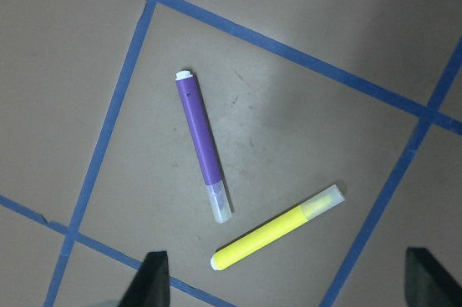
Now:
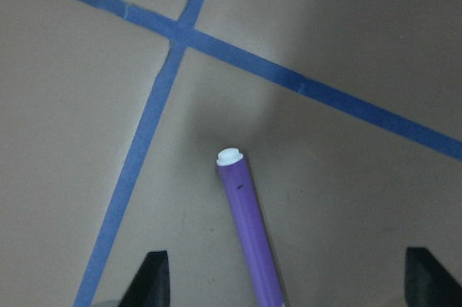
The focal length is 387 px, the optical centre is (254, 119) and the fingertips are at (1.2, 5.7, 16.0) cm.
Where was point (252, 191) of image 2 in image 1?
[198, 98]
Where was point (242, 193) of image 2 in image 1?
[191, 99]
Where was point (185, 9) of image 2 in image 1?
out of view
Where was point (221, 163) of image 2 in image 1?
[177, 79]
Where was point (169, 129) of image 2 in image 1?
[146, 57]
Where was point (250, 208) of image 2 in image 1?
[196, 109]
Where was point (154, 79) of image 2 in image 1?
[136, 24]
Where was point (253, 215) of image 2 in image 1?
[198, 114]
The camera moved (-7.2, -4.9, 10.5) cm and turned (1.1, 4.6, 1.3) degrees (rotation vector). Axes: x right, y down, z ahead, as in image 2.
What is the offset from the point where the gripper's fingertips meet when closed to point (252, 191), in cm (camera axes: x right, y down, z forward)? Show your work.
Match in image 1: (198, 98)
Lens distortion: small
With the camera's turn undone = (198, 98) rotated by (-1.1, -4.6, -1.3) degrees = (166, 107)
Shift in x = 166 - 252 = -86 px
Pixels from centre = 166 - 254 = -88 px
Depth = (focal length × move right - pixels from centre × move ahead) / shift = (387 × (-7.2) - (-88) × 10.5) / (-86) = (-2786.4 - (-924)) / (-86) = -1862.4 / (-86) = 21.7 cm
Right of the camera = (x - centre x) × depth / focal length = (252 - 254) × 21.7 / 387 = -0.1 cm
Down from the camera = (y - centre y) × depth / focal length = (191 - 119) × 21.7 / 387 = 4.0 cm
From the fingertips = (right, down, depth) - fingertips = (-0.1, 4.0, 21.7) - (1.2, 5.7, 16.0) = (-1.3, -1.7, 5.7) cm
Would the fingertips close on that exact spot? no
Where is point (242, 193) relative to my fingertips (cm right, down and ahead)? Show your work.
Match in image 1: (191, 99)
Lens distortion: small
With the camera's turn undone = (191, 99) rotated by (-1.1, -4.6, -1.3) degrees = (158, 108)
Shift in y = 108 - 193 = -85 px
Pixels from centre = 108 - 119 = -11 px
Depth = (focal length × move down - pixels from centre × move ahead) / shift = (387 × (-4.9) - (-11) × 10.5) / (-85) = (-1896.3 - (-115.5)) / (-85) = -1780.8 / (-85) = 21.0 cm
Right of the camera = (x - centre x) × depth / focal length = (242 - 254) × 21.0 / 387 = -0.7 cm
Down from the camera = (y - centre y) × depth / focal length = (193 - 119) × 21.0 / 387 = 4.0 cm
From the fingertips = (right, down, depth) - fingertips = (-0.7, 4.0, 21.0) - (1.2, 5.7, 16.0) = (-1.9, -1.7, 5.0) cm
Would the fingertips close on that exact spot? no
